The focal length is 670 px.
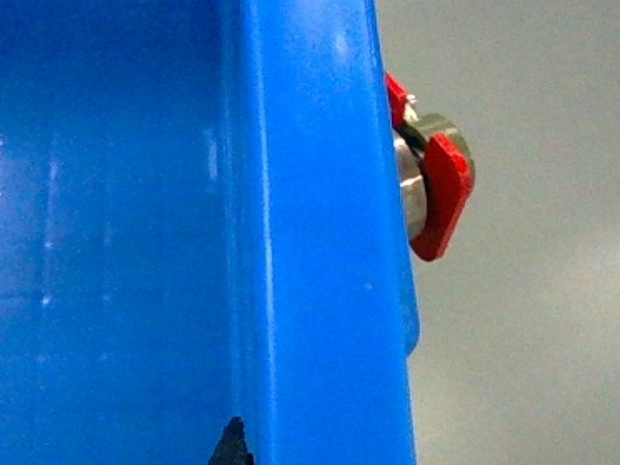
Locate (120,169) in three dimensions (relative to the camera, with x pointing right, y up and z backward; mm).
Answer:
(-69, 23, -239)

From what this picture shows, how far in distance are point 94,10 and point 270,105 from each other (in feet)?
0.672

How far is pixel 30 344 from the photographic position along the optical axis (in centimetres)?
21.1

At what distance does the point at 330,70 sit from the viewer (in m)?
0.081

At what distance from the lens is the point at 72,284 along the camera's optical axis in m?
0.222

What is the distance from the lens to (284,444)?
0.067 meters

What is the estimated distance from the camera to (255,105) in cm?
7.9

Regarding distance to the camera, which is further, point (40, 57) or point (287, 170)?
point (40, 57)

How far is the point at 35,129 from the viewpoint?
243mm

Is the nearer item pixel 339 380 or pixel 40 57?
pixel 339 380

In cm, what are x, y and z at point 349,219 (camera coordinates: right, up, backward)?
(0.4, 0.1, -7.4)

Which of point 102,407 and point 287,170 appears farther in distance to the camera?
point 102,407

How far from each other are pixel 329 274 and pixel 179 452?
16.9cm

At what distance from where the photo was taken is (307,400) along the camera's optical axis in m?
0.068

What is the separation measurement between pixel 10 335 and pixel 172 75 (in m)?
0.116

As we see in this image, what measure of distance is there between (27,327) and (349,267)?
0.175 meters

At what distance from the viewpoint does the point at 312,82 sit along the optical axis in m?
0.080

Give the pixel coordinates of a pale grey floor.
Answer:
(599, 284)
